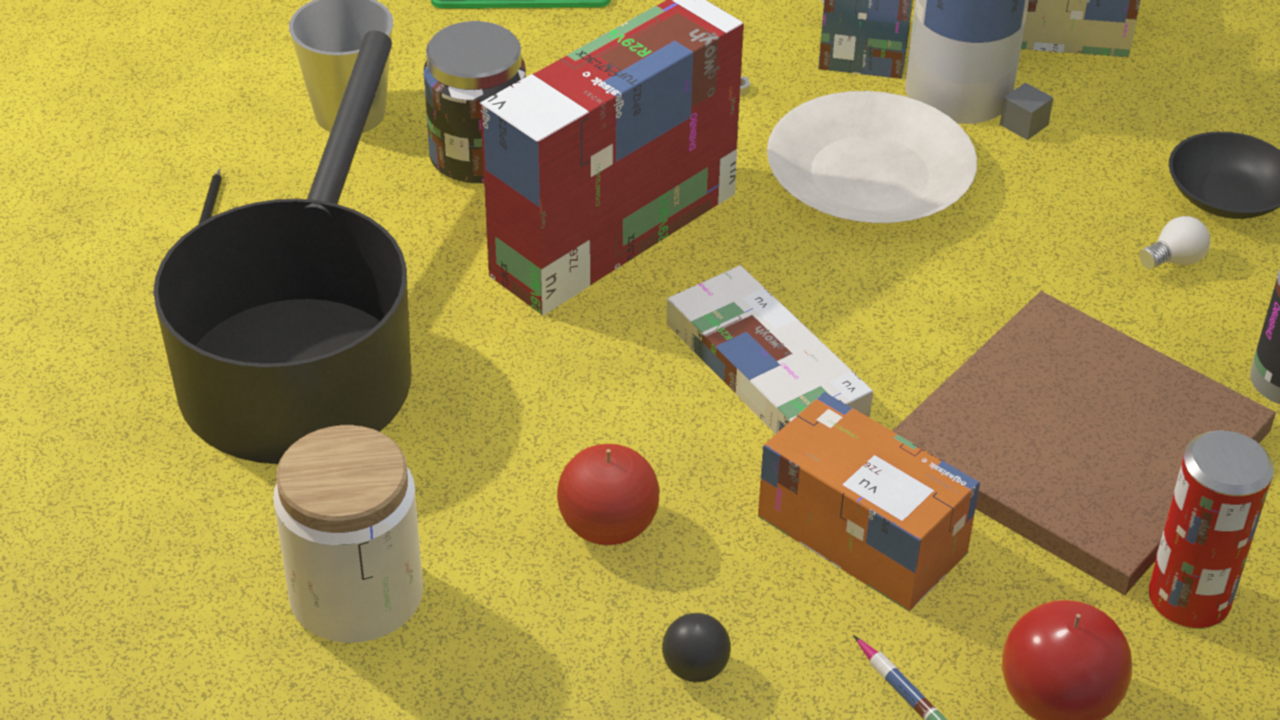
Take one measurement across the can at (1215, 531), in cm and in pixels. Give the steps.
Physical span ≈ 5.1 cm
Opposite edges: (1167, 518), (1251, 541)
Span in the image = sqrt((1251 - 1167)^2 + (541 - 518)^2) = 87 px
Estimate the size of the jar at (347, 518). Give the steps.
Physical span ≈ 13.6 cm
Opposite edges: (334, 426), (365, 640)
Span in the image = sqrt((365 - 334)^2 + (640 - 426)^2) = 216 px
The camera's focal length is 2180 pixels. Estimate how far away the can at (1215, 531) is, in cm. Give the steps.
Distance from the camera = focal length * physical span / span in the image = 2180 * 5.1 / 87 = 127.8 cm
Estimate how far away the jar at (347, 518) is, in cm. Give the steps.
Distance from the camera = focal length * physical span / span in the image = 2180 * 13.6 / 216 = 137.3 cm
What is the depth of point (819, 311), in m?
1.598
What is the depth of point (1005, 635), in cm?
138.3
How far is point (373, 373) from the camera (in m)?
1.461
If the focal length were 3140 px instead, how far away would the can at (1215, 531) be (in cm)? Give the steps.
Distance from the camera = focal length * physical span / span in the image = 3140 * 5.1 / 87 = 184.1 cm
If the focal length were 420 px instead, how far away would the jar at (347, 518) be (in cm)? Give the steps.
Distance from the camera = focal length * physical span / span in the image = 420 * 13.6 / 216 = 26.4 cm
